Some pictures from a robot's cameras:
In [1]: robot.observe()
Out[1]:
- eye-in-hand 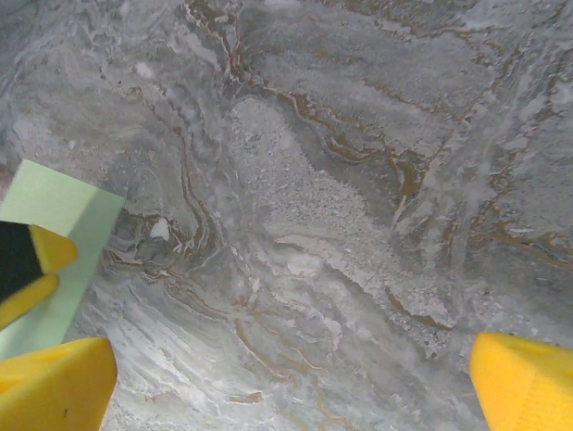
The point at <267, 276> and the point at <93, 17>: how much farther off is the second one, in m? 0.197 meters
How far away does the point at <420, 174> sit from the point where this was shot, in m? 0.219 meters
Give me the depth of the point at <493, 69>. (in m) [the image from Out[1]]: 0.217 meters
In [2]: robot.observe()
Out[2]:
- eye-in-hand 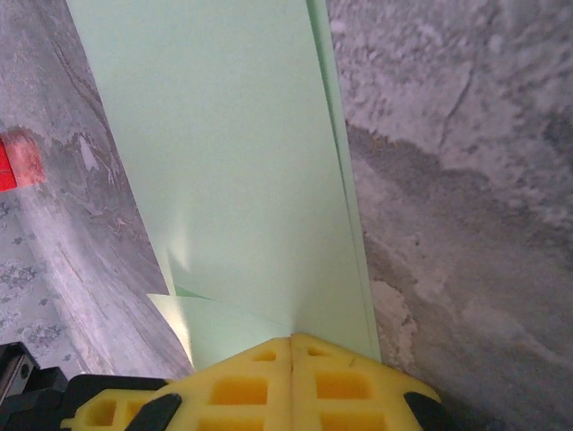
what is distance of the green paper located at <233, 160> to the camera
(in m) 0.088 meters
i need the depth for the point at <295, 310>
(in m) 0.089 meters
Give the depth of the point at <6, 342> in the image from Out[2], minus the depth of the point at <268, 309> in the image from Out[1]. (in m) 0.364 meters
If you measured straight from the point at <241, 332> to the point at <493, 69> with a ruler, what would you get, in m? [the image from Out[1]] 0.231 meters
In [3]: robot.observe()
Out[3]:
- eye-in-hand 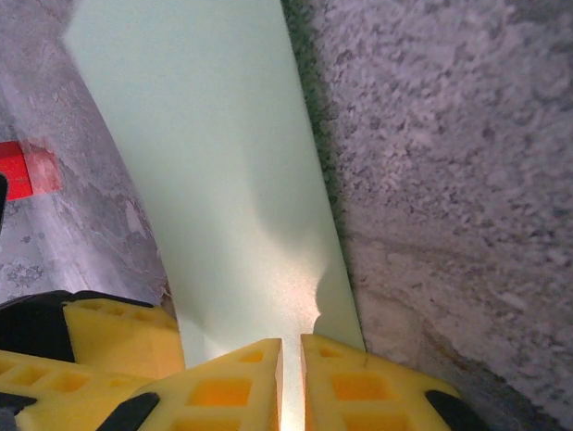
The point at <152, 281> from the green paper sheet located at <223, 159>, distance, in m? 0.110 meters
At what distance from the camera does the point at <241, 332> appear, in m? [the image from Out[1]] 0.244 meters
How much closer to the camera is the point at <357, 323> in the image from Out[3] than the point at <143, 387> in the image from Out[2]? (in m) 0.075 meters
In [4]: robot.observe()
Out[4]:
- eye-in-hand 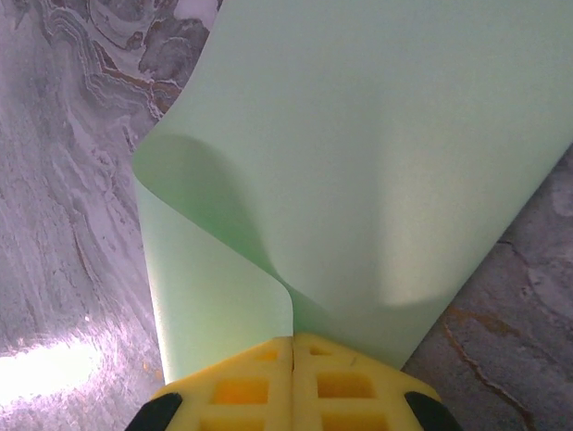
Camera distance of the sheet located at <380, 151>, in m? 0.082 meters
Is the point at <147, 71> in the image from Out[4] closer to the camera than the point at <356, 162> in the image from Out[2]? No
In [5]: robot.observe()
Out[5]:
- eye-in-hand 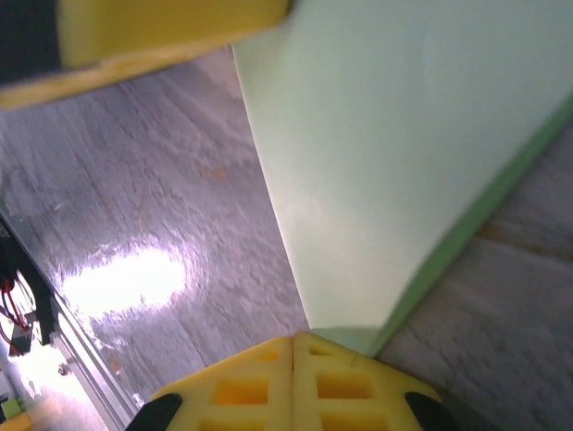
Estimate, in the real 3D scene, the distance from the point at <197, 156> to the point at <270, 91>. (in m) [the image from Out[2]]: 0.037 meters
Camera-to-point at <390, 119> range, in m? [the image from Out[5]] 0.063 meters
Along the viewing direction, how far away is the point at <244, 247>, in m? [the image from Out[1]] 0.260 meters
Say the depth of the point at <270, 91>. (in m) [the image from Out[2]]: 0.071 meters
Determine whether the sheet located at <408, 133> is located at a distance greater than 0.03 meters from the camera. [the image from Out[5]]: Yes
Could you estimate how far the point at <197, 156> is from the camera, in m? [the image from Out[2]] 0.099 meters
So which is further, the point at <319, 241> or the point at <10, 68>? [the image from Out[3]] The point at <10, 68>
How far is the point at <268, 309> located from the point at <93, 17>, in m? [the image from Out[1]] 0.431 meters
